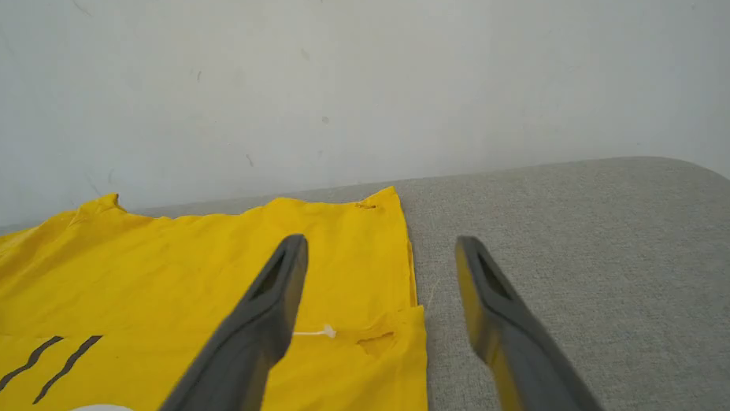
### Find out if pixel (699, 226) is farther than 70 cm from the camera
no

### What depth does the camera see pixel (239, 43) at? Reply in plain English.
I'd estimate 47.9 cm.

### From where this photo was taken, how far away is pixel (119, 140)? Reply in plain English.
57.1 cm from the camera.

### what is distance of pixel (471, 30) to the camera
Reply in plain English.
The depth is 44.3 cm.

### Is pixel (45, 325) out past 70 cm from the camera?
no

### In three-dimensional space, how far apart are pixel (96, 261) and pixel (239, 43)? Reply in plain English.
Just about 29.2 cm.

### Work out how far pixel (220, 49) is from the camera's viewpoint. Reply in plain English.
The depth is 48.6 cm.

